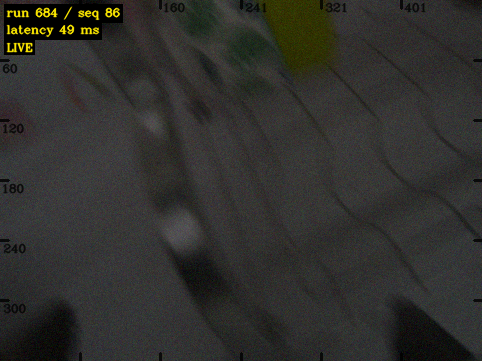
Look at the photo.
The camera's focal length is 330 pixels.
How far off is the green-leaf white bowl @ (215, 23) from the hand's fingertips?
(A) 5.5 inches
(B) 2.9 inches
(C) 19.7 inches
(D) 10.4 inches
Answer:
(A)
